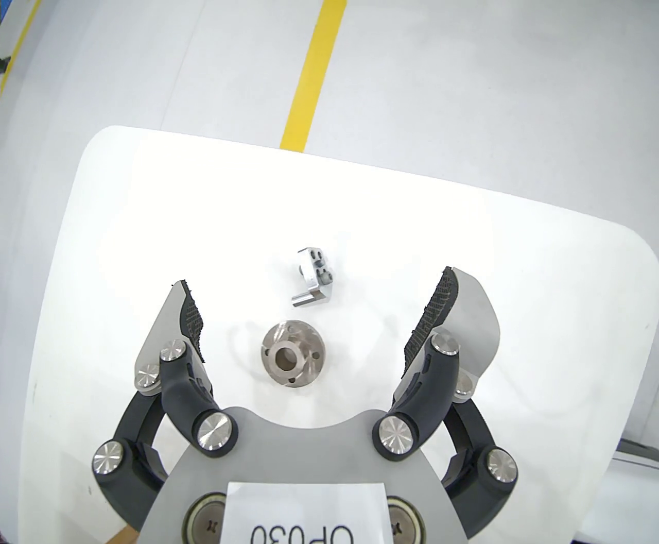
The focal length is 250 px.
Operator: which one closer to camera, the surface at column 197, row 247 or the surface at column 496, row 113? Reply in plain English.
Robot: Between the surface at column 197, row 247 and the surface at column 496, row 113, the one that comes first in depth is the surface at column 197, row 247.
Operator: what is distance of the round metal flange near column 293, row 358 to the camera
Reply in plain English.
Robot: Looking through the camera, the round metal flange near column 293, row 358 is about 19.6 cm away.
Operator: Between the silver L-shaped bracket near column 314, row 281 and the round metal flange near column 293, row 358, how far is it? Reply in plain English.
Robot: The straight-line distance between the round metal flange near column 293, row 358 and the silver L-shaped bracket near column 314, row 281 is 6.5 cm.
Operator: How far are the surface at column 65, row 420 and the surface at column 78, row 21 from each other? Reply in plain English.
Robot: The vector from the surface at column 65, row 420 to the surface at column 78, row 21 has a length of 225.0 cm.
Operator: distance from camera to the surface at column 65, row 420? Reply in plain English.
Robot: From the lens, the surface at column 65, row 420 is about 27.1 cm away.
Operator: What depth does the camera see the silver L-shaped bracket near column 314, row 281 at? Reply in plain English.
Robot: The scene depth at the silver L-shaped bracket near column 314, row 281 is 19.0 cm.
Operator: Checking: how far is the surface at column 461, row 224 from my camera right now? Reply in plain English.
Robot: In camera coordinates, the surface at column 461, row 224 has a depth of 18.8 cm.
